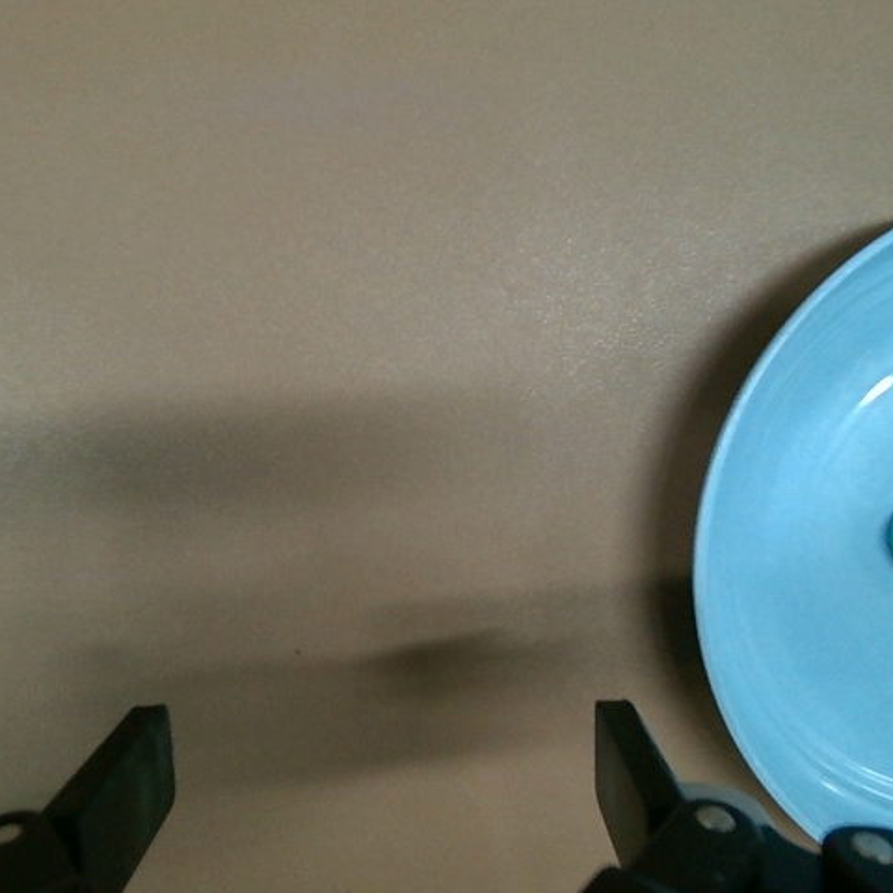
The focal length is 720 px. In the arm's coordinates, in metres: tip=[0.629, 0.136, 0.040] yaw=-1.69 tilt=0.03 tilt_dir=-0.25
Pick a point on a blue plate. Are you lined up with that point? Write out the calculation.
Blue plate: pixel (800, 614)
Spot straight below the gripper: (393, 643)
Offset right in the image ≈ 0.116 m
Offset up in the image ≈ 0.008 m
Image right, in the arm's axes = (cos(yaw), sin(yaw)) = (cos(-1.69), sin(-1.69)) = (-0.119, -0.993)
Image up, in the arm's axes = (-sin(yaw), cos(yaw)) = (0.993, -0.119)
Move = offset right * image right + offset up * image up = 0.116 * (-0.119, -0.993) + 0.008 * (0.993, -0.119) = (-0.006, -0.116) m
New position = tip + move = (0.629, 0.136) + (-0.006, -0.116) = (0.623, 0.020) m
Length of the move = sqrt((-0.006)^2 + (-0.116)^2) = 0.116 m
Lined up (within 0.02 m)? 0.116 >= 0.02, so no
